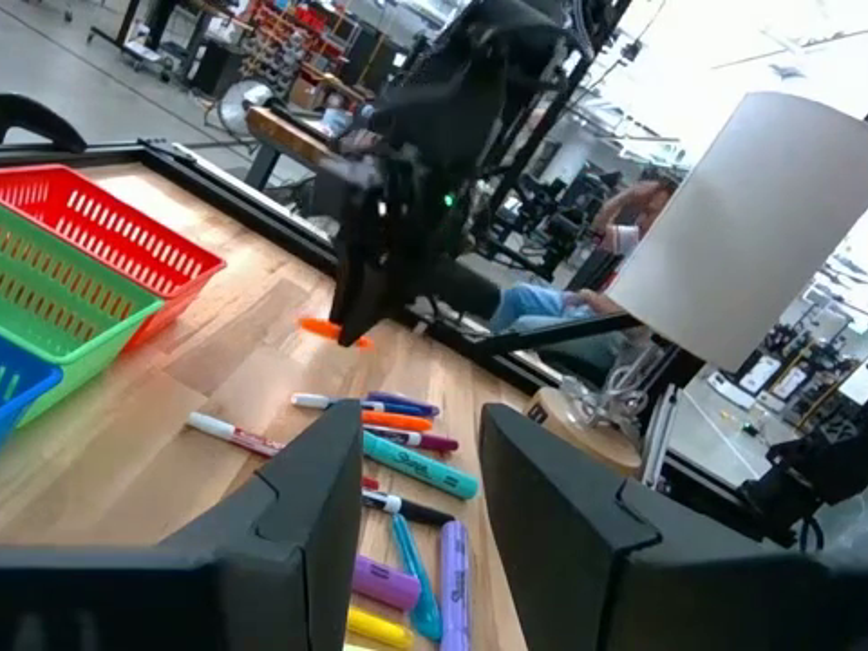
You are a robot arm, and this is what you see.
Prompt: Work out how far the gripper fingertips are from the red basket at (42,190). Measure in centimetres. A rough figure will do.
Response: roughly 45 centimeters

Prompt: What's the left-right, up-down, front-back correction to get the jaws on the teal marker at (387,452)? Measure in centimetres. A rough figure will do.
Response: 0 centimeters left, 19 centimeters down, 29 centimeters forward

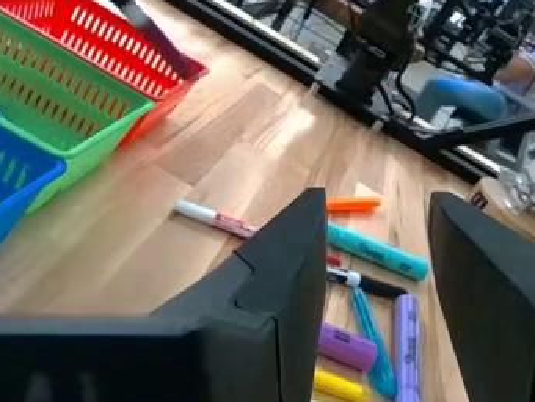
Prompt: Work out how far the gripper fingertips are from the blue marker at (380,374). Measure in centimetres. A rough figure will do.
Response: roughly 26 centimeters

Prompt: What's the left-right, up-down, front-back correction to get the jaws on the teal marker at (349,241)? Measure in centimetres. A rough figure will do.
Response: 0 centimeters left, 19 centimeters down, 29 centimeters forward

